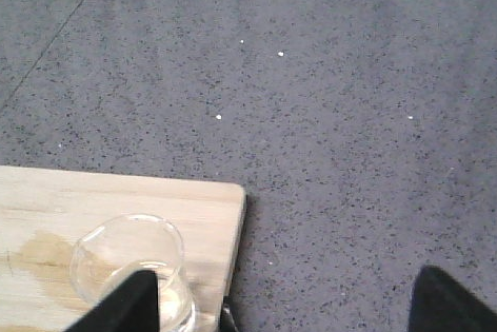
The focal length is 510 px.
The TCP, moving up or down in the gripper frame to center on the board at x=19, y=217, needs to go 7.3 centimeters down.
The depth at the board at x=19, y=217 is 32.1 centimeters.
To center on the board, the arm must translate left.
